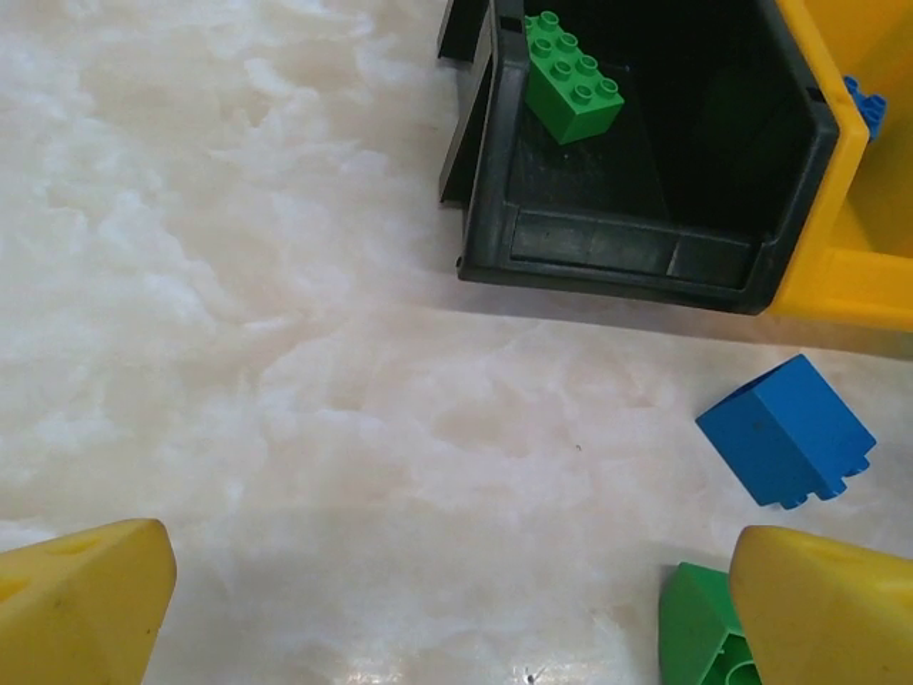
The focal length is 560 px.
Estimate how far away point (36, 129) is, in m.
0.20
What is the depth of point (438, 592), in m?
0.16
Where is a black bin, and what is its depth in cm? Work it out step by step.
Pixel: (628, 257)
Edges: (448, 156), (829, 156)
Size in the image = 829 - 448 = 381 px
Real size ≈ 13.0 cm
Depth = focal length * real size / size in the image = 560 * 13.0 / 381 = 19.1 cm
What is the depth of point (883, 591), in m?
0.07
